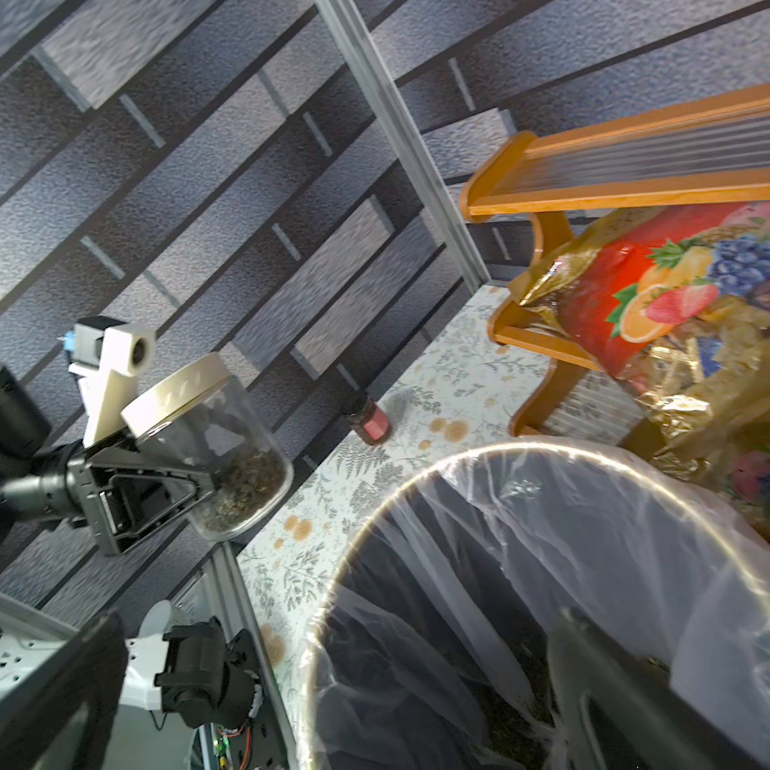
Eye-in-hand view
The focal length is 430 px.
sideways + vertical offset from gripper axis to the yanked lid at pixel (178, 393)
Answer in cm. 11 left / 5 down
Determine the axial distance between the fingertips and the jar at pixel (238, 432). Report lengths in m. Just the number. 0.21
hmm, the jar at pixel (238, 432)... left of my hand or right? left
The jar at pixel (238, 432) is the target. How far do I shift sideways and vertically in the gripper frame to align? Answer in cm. 7 left / 8 down
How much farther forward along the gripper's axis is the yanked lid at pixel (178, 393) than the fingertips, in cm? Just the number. 20
